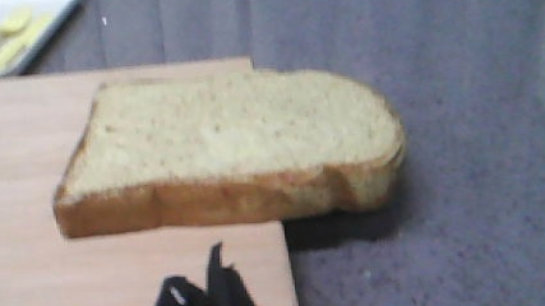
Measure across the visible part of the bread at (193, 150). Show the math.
True size ≈ 14.0 cm
Endpoints: (70, 161), (403, 133)
Size in pixels = √((403 - 70)² + (161 - 133)²) = 334 px
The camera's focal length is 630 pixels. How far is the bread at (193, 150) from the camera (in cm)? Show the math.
Distance from the camera = focal length · true size / size in pixels = 630 · 14.0 / 334 = 26.4 cm
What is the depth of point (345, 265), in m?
0.243
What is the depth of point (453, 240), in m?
0.250
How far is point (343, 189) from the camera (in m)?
0.243
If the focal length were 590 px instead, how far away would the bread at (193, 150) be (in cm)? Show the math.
Distance from the camera = focal length · true size / size in pixels = 590 · 14.0 / 334 = 24.7 cm
